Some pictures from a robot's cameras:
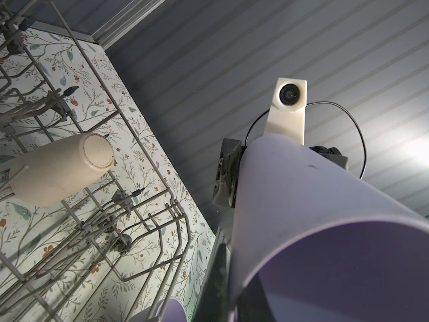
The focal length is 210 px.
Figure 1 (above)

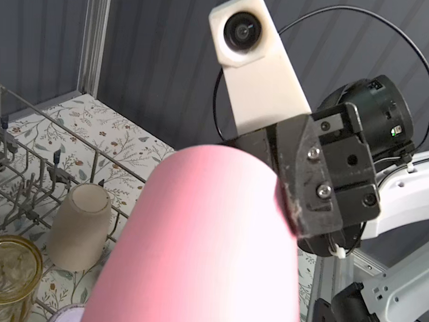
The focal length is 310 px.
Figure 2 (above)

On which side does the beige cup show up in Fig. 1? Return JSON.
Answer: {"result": "left"}
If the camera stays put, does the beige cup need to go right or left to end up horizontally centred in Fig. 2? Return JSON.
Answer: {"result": "right"}
